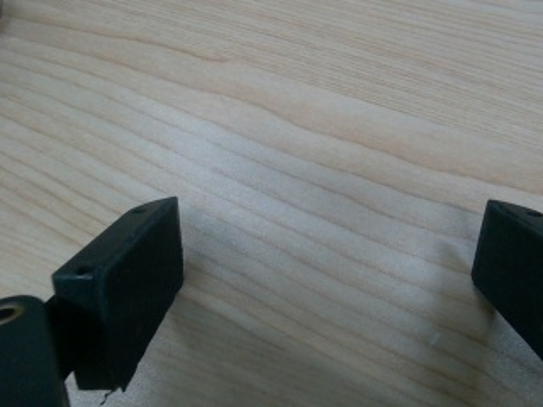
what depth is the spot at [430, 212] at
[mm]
Approx. 107 mm.
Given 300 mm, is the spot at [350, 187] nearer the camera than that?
Yes.
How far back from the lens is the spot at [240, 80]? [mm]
Approx. 136 mm.
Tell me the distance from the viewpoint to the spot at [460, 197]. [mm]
Approx. 109 mm.
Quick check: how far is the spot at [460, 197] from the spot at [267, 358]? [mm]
Approx. 73 mm.
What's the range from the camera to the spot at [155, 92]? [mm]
Approx. 135 mm.
